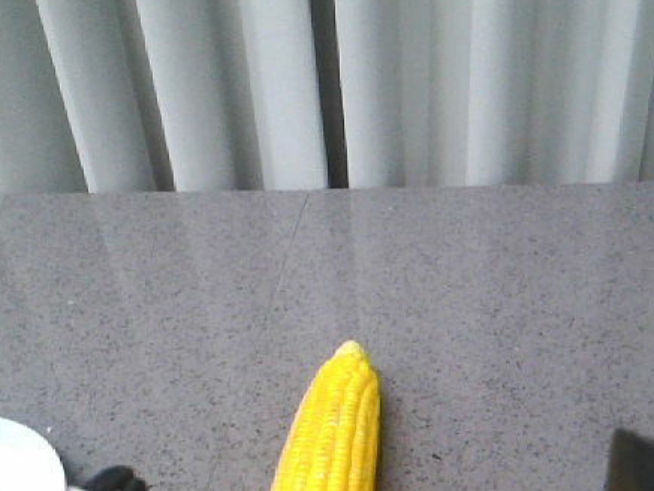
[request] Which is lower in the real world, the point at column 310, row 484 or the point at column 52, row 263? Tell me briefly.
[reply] The point at column 52, row 263 is lower.
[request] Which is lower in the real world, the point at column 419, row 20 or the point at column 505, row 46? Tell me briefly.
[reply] It's the point at column 505, row 46.
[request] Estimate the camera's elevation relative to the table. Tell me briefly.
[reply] It's 29.9 centimetres up.
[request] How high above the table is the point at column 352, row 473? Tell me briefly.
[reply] It's 4.1 centimetres up.
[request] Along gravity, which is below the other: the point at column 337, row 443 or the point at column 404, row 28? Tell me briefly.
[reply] The point at column 337, row 443 is lower.
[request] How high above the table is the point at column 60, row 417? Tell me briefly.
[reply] Its height is 0.0 centimetres.
